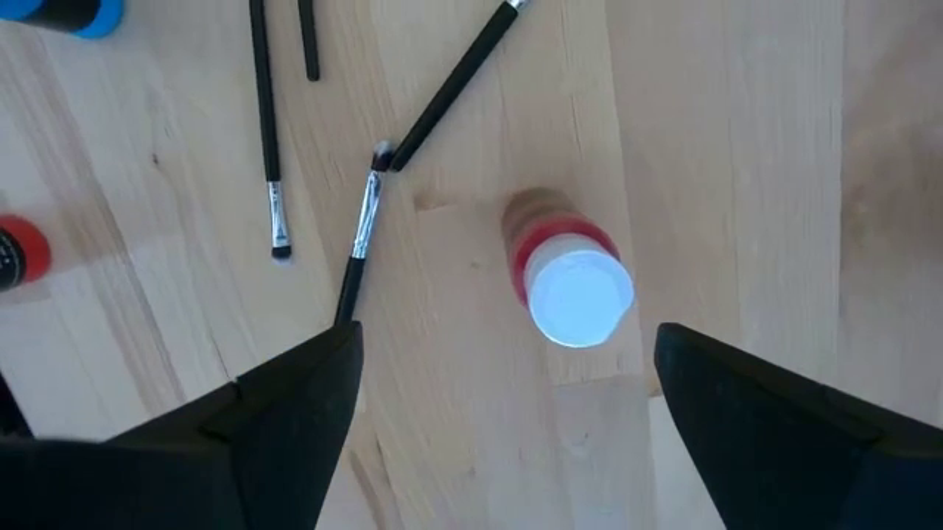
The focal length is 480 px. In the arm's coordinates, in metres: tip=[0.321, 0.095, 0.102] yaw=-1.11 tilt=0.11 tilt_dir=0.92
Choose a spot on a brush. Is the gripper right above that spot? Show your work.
Brush: at (385, 147)
Going straight down, the gripper lands at: (511, 292)
Offset right in the image ≈ -0.054 m
Offset up in the image ≈ 0.040 m
Image right, in the arm's axes = (cos(yaw), sin(yaw)) = (cos(-1.11), sin(-1.11)) = (0.445, -0.896)
Image up, in the arm's axes = (-sin(yaw), cos(yaw)) = (0.896, 0.445)
Move = offset right × image right + offset up × image up = -0.054 × (0.445, -0.896) + 0.040 × (0.896, 0.445) = (0.012, 0.066) m
New position = tip + move = (0.321, 0.095) + (0.012, 0.066) = (0.333, 0.161) m
Length of the move = √(0.012² + 0.066²) = 0.067 m
Lined up (within 0.02 m)? 0.067 ≥ 0.02, so no
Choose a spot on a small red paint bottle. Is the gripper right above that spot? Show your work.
Small red paint bottle: at (24, 245)
Going straight down, the gripper lands at: (511, 292)
Offset right in the image ≈ -0.218 m
Offset up in the image ≈ -0.002 m
Image right, in the arm's axes = (cos(yaw), sin(yaw)) = (cos(-1.11), sin(-1.11)) = (0.445, -0.896)
Image up, in the arm's axes = (-sin(yaw), cos(yaw)) = (0.896, 0.445)
Move = offset right × image right + offset up × image up = -0.218 × (0.445, -0.896) + (-0.002) × (0.896, 0.445) = (-0.099, 0.194) m
New position = tip + move = (0.321, 0.095) + (-0.099, 0.194) = (0.222, 0.289) m
Length of the move = √((-0.099)² + 0.194²) = 0.218 m
Lined up (within 0.02 m)? 0.218 ≥ 0.02, so no
